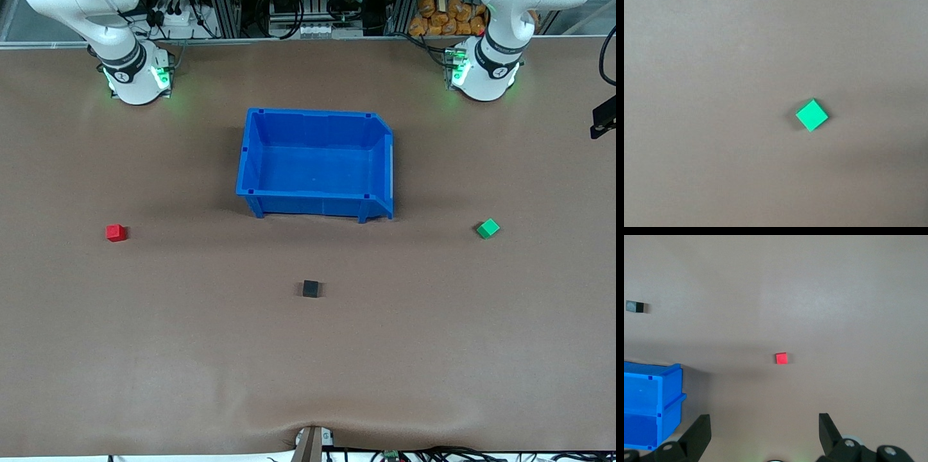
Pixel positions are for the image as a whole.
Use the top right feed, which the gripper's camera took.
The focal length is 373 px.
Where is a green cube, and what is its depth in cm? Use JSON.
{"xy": [811, 114], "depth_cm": 55.4}
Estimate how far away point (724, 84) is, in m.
0.580
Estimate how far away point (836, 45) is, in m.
0.561
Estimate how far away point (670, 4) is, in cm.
55.1
